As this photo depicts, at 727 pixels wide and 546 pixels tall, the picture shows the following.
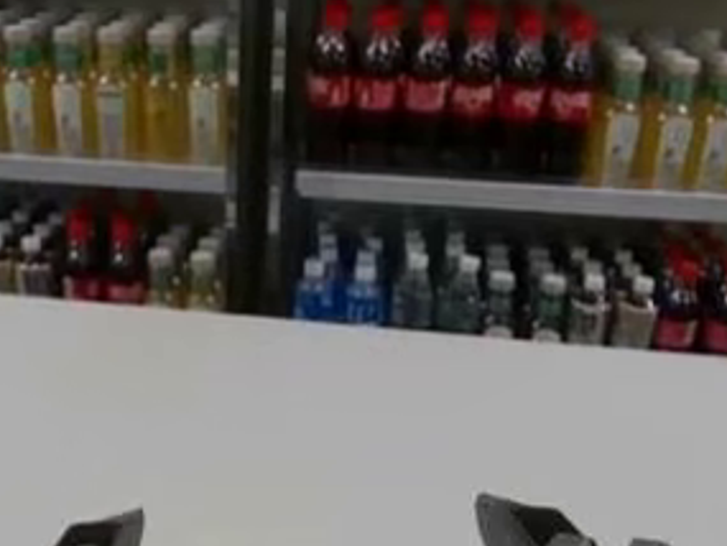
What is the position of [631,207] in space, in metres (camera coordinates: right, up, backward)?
(0.393, 0.094, -1.285)

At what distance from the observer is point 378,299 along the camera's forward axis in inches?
53.22

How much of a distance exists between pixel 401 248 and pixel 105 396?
1.00 m

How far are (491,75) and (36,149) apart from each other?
0.71 m

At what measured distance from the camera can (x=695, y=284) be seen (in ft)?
4.36

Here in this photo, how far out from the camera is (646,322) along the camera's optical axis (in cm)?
133.0

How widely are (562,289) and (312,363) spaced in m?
0.87

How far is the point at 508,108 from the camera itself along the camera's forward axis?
1279 mm

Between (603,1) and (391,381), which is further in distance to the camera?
(603,1)

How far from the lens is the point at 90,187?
1.52 m

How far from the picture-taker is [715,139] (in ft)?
4.17

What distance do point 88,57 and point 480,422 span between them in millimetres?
1036

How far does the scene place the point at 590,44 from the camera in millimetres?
1359

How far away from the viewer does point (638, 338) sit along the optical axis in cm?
134.2

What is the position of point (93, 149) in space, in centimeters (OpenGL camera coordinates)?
(-43.3, 19.6, -131.9)

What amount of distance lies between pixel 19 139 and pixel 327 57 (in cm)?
50.7

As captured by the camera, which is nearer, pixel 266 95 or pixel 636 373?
pixel 636 373

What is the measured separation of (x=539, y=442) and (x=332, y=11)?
3.030 ft

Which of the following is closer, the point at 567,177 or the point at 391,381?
the point at 391,381

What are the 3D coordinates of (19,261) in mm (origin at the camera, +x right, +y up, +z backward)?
(-578, 19, -1361)

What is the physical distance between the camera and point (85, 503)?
1.293ft
